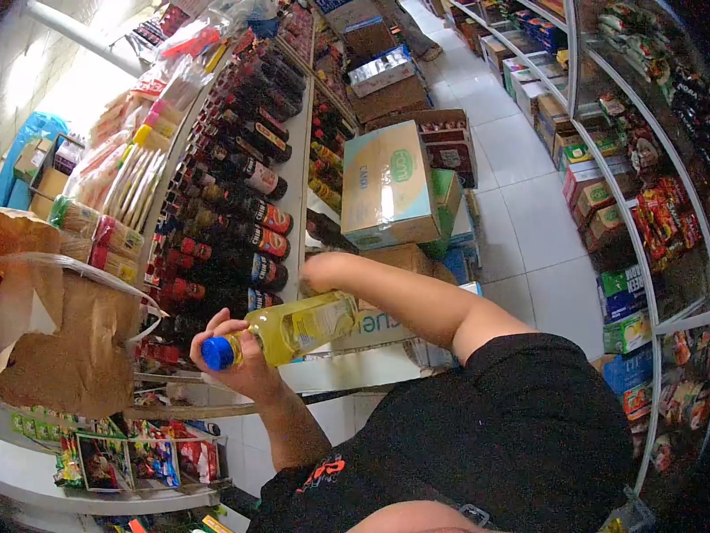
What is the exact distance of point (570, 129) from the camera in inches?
34.62

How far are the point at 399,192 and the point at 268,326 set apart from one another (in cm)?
51.9

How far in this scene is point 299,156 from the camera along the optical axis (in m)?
0.817

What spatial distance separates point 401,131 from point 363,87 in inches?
26.23

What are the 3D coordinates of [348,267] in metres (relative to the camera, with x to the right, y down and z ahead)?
(-0.011, 0.002, 0.416)

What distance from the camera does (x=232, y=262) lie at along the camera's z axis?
1.867 ft

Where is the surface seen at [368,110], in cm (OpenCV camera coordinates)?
(8.2, -81.2, 126.0)

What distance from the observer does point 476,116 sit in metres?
1.513

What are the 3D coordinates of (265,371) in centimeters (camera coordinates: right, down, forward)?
(-9.5, 11.5, 26.8)

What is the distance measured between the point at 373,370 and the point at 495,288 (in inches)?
46.98

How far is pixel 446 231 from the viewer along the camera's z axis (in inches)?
31.44

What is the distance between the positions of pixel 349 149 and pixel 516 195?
1.057 metres

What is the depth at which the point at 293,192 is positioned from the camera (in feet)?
2.497

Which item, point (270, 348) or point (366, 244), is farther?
point (366, 244)

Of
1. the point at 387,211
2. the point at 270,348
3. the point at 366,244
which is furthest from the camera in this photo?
the point at 366,244

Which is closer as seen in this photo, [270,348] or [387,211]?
[270,348]

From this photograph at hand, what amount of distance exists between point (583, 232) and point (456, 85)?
1490 millimetres

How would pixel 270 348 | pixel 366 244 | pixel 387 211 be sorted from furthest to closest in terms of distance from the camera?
pixel 366 244
pixel 387 211
pixel 270 348

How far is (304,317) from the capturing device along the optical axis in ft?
1.114

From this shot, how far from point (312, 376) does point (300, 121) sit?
2.733 feet

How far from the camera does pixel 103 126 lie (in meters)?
0.419

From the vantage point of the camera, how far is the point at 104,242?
233 millimetres
